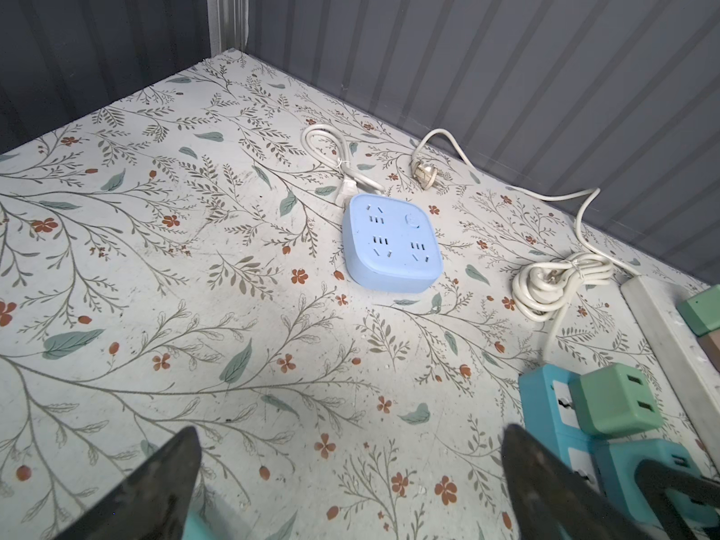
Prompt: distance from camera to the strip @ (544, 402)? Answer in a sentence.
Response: It's 260 millimeters away.

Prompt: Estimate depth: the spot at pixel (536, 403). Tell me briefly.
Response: Around 266 millimeters.

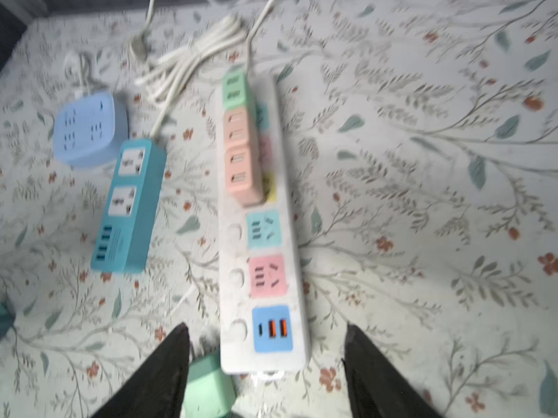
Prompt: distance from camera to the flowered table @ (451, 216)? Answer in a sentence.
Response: It's 234 millimeters away.

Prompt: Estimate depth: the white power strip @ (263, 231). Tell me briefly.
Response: Around 232 millimeters.

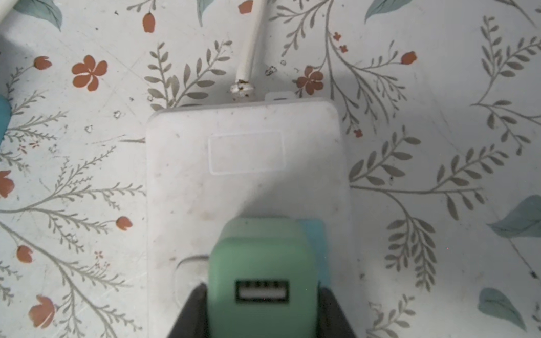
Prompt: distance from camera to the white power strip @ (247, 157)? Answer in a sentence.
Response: It's 131 millimeters away.

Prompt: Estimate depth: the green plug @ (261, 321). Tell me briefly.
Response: Around 84 millimeters.

